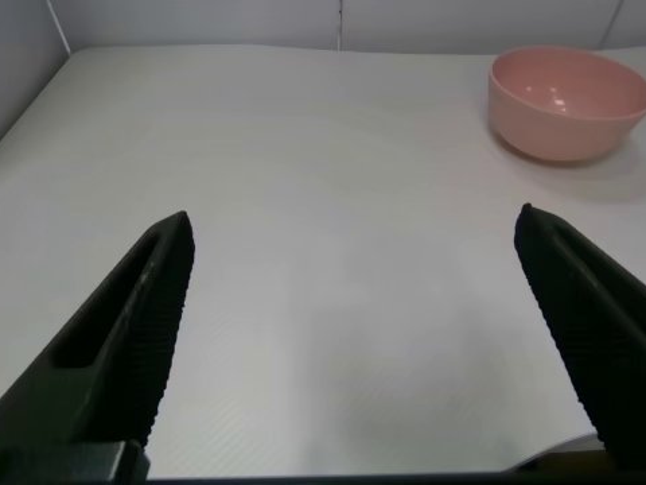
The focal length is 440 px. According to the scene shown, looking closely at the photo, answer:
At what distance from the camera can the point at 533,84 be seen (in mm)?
466

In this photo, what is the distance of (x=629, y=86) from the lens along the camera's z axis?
41.6 centimetres

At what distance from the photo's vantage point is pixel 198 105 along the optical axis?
498 millimetres

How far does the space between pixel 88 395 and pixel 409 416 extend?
0.727 ft

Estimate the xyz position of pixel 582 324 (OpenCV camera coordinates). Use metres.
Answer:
(0.053, 0.017, 0.089)

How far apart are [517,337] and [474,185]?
0.532 ft

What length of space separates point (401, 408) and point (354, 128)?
30.4 cm

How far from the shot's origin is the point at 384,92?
1.720 ft

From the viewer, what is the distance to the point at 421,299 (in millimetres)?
313

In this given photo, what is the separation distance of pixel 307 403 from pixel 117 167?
29.8cm

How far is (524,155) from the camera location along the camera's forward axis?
1.436 feet

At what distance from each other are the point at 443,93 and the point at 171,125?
31.8 centimetres

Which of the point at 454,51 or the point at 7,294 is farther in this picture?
the point at 454,51

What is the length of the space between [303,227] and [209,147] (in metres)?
0.152

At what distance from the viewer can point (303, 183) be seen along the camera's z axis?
401 mm

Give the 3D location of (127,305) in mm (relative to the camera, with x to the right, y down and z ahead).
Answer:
(-37, 12, 82)

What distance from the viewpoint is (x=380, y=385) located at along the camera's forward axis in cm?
26.8

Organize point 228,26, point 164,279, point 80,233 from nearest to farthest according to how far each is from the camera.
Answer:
point 164,279, point 80,233, point 228,26

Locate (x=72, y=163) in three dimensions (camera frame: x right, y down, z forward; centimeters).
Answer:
(-24.6, -7.7, 42.2)

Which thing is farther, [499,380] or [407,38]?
[407,38]

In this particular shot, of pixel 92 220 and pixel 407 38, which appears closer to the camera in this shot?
pixel 92 220

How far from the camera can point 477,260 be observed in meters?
0.340

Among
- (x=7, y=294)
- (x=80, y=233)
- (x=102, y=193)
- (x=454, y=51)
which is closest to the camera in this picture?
(x=7, y=294)
